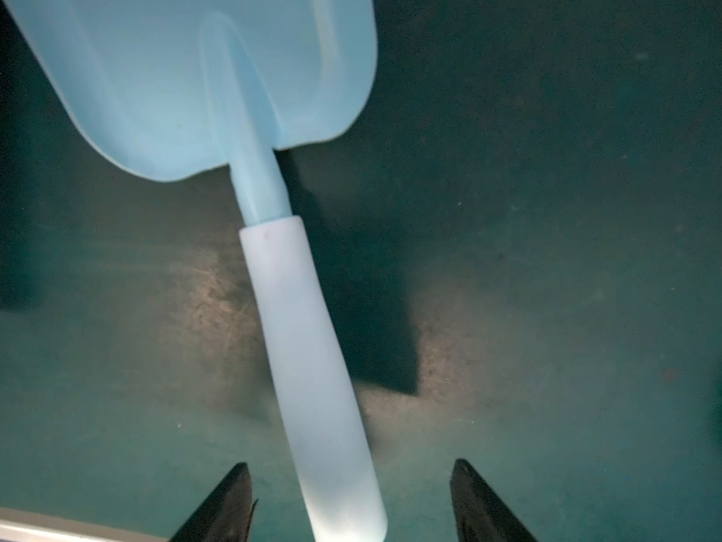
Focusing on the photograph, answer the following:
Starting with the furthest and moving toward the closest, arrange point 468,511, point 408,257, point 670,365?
point 670,365 → point 408,257 → point 468,511

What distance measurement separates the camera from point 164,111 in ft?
0.258

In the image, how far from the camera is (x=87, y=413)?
10.9cm

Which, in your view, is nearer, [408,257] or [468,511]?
[468,511]

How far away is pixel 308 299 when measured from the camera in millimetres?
87

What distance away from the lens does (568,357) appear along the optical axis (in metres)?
0.115

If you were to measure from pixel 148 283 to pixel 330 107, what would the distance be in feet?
0.248

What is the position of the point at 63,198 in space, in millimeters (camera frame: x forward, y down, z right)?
(85, -19, -85)

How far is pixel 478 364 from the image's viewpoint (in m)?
0.113

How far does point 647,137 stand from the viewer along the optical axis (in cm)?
9.2

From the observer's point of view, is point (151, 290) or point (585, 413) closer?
point (151, 290)

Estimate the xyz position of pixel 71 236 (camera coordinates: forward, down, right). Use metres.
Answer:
(0.089, -0.010, -0.087)

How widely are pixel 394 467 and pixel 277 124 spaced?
129mm

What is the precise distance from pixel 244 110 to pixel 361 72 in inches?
1.23

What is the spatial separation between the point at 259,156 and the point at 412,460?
12.4 centimetres

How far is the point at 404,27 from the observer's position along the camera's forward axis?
0.260ft

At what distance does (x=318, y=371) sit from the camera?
89mm

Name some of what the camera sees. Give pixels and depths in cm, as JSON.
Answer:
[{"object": "light blue shovel", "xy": [312, 357], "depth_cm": 8.9}]
